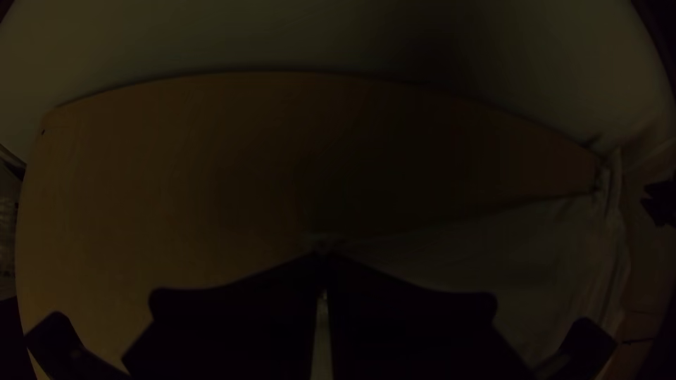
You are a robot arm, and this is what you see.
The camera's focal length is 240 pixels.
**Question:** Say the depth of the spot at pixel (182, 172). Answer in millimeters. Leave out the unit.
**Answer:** 124

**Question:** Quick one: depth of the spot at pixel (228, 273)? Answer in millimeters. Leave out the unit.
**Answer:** 113

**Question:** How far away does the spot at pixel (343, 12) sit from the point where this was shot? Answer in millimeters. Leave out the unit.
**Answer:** 129

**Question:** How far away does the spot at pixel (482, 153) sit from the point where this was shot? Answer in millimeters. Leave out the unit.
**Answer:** 155

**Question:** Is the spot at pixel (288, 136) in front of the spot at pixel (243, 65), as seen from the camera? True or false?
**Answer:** True

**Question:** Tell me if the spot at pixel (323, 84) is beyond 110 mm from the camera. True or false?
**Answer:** True

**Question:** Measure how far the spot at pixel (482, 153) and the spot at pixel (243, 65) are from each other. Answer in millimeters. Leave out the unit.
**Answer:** 196

